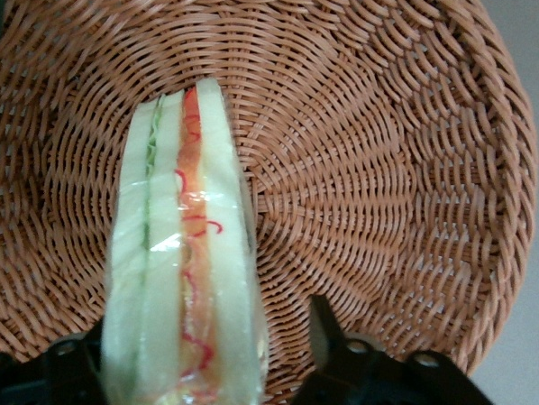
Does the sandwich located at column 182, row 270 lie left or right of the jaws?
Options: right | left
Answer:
left
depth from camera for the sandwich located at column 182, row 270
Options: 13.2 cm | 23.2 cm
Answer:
13.2 cm
